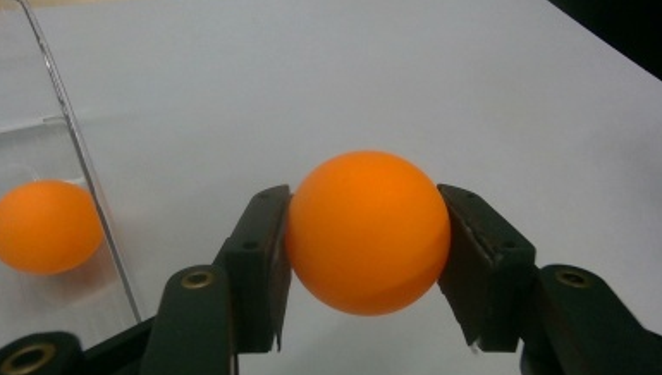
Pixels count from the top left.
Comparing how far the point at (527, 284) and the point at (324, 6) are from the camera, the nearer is the point at (527, 284).
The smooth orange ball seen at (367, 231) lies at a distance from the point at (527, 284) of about 0.029 m.
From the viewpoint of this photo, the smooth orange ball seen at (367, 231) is 0.068 m away.
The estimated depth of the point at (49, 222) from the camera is 0.145 m.
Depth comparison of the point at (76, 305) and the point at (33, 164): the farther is the point at (33, 164).
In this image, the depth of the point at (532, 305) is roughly 0.064 m.
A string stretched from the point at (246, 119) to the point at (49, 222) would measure 0.136 m.
